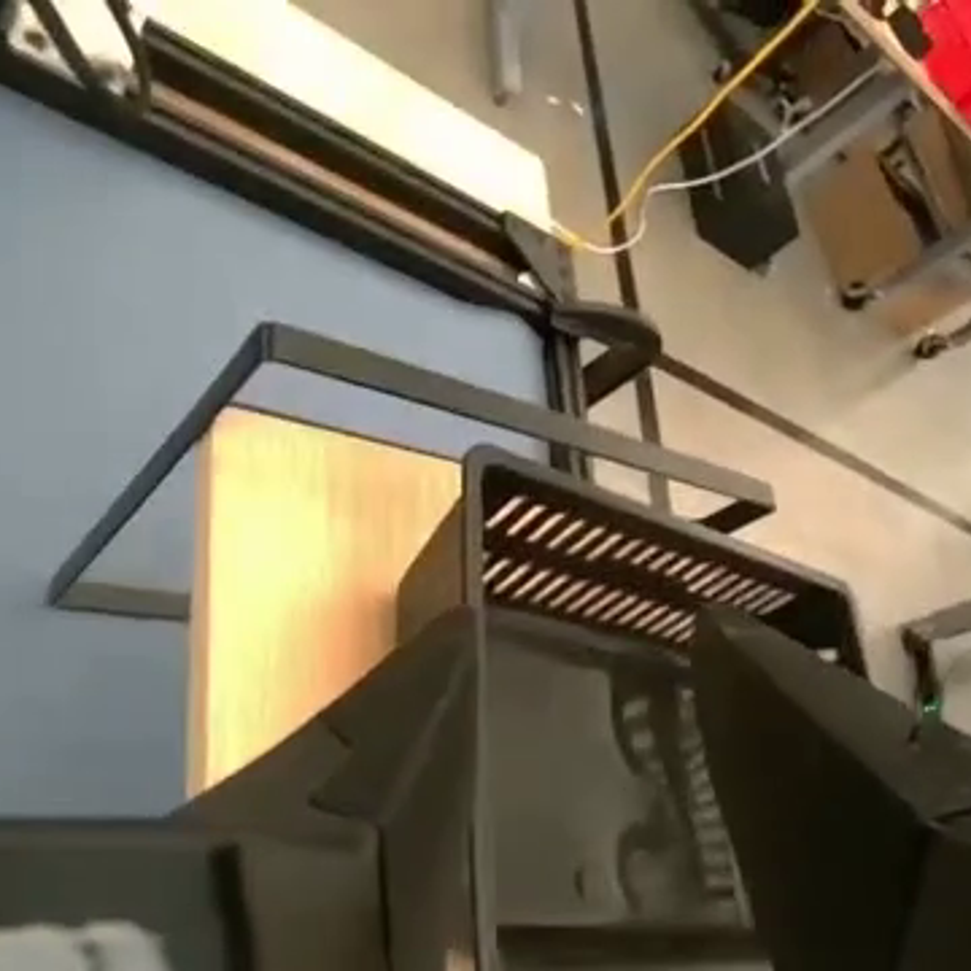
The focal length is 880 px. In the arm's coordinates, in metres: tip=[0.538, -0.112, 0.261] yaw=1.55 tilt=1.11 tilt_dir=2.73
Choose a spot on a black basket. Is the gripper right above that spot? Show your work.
Black basket: pixel (619, 578)
Going straight down, the gripper lands at: (33, 928)
Error right in the image ≈ 0.092 m
Error up in the image ≈ 0.079 m
Image right, in the arm's axes = (cos(yaw), sin(yaw)) = (cos(1.55), sin(1.55)) = (0.021, 1.000)
Image up, in the arm's axes = (-sin(yaw), cos(yaw)) = (-1.000, 0.021)
Move = error right × image right + error up × image up = 0.092 × (0.021, 1.000) + 0.079 × (-1.000, 0.021) = (-0.077, 0.094) m
Goal = tip + move = (0.538, -0.112) + (-0.077, 0.094) = (0.461, -0.018) m
Distance to move = √((-0.077)² + 0.094²) = 0.122 m
Lined up (within 0.02 m)? 0.122 ≥ 0.02, so no
